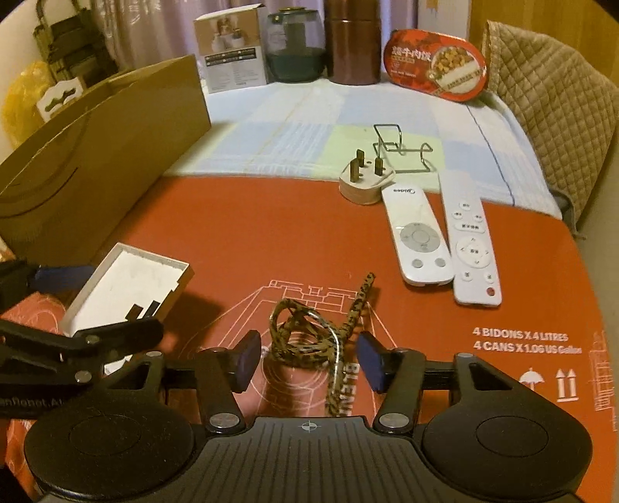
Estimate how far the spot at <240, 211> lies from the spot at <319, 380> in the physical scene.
176 millimeters
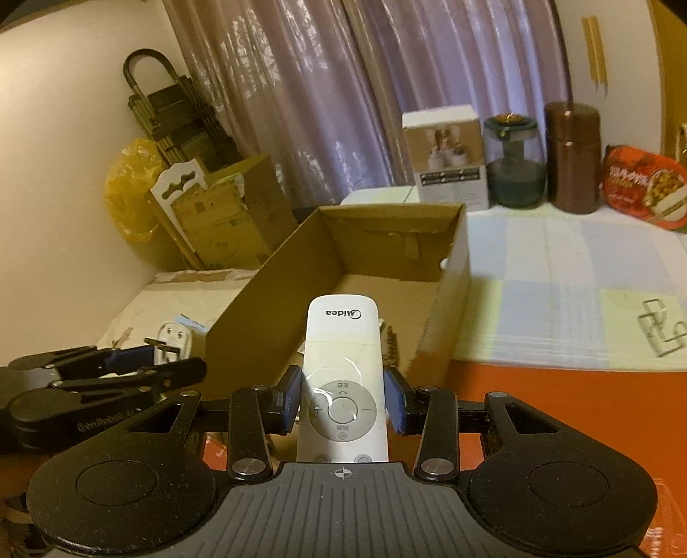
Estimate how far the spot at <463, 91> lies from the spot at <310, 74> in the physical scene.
722 millimeters
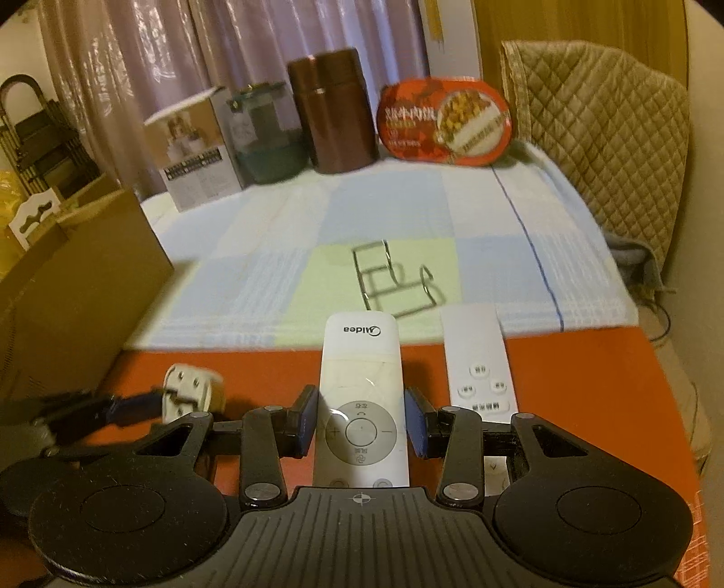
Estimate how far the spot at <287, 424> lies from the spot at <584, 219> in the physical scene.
389 millimeters
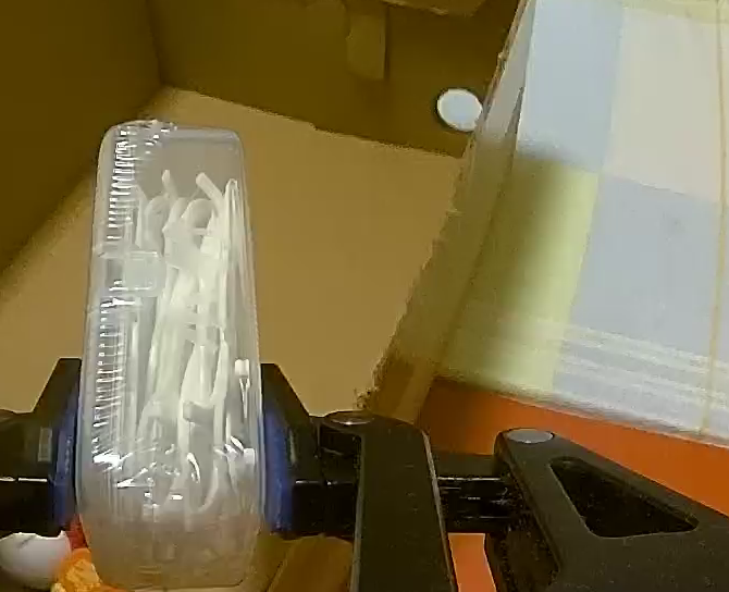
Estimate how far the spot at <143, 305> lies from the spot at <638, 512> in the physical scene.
78 millimeters
